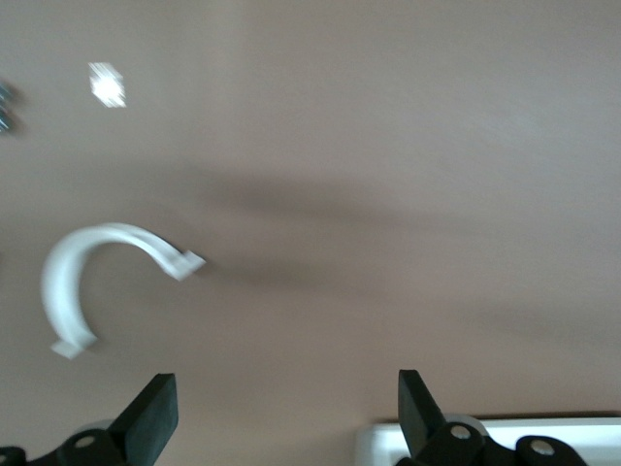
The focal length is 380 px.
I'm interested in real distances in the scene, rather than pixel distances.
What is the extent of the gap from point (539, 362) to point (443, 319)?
103mm

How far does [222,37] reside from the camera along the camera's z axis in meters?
0.341

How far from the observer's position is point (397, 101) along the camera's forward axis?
0.335m

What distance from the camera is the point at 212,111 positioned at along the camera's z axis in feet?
1.172

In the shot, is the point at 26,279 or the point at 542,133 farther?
the point at 26,279

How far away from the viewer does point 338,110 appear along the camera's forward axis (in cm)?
34.3

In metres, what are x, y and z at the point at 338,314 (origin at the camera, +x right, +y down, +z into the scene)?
(0.025, 0.079, 0.387)

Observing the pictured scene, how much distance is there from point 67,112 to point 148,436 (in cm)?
37.1

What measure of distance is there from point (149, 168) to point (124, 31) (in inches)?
5.03

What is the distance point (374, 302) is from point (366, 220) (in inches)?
3.30

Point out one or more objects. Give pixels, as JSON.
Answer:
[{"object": "white C-shaped ring", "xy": [61, 278]}]

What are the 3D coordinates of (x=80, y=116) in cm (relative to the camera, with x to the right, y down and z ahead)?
(-23.5, -12.2, 37.5)

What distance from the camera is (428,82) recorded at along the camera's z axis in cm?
32.8

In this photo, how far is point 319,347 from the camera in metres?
0.398

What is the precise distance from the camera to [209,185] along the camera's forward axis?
374mm

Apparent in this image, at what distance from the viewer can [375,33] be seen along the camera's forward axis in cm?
32.5

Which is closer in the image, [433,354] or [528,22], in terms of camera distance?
[528,22]

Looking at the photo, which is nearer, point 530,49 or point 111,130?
point 530,49
